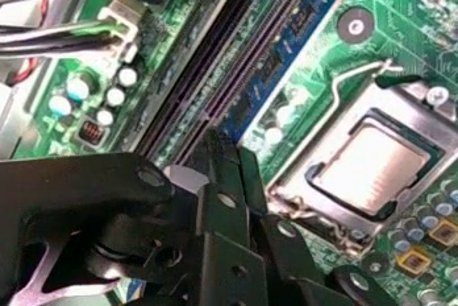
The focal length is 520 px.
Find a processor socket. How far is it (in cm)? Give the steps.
Location: (365, 164)
Opposite edges: (307, 223), (425, 105)
Apparent span = √((425 - 307)² + (223 - 105)²) = 167 px
Physical span ≈ 6.3 cm
Distance from the camera = focal length × physical span / apparent span = 520 × 6.3 / 167 = 19.6 cm
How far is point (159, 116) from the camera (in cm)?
18.7
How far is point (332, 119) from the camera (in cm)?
18.7
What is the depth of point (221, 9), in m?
0.166
